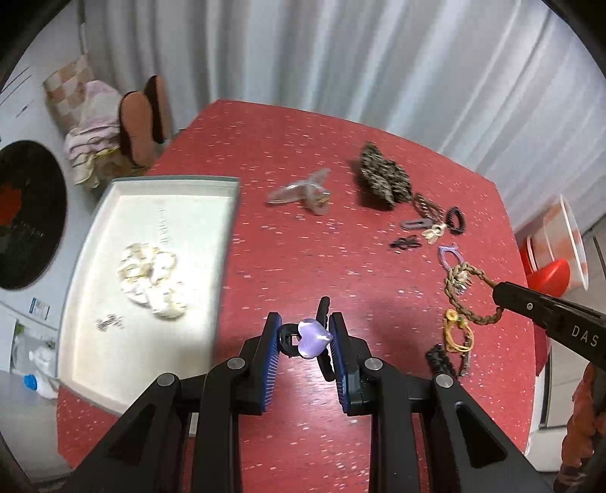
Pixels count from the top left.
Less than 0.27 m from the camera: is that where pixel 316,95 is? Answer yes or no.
No
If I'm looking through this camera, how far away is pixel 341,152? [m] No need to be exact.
It's roughly 0.38 m from the lens.
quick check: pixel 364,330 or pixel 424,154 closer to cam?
The closer one is pixel 364,330.
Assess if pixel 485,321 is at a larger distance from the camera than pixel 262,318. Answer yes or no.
No
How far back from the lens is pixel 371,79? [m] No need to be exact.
I'd say 0.50 m.
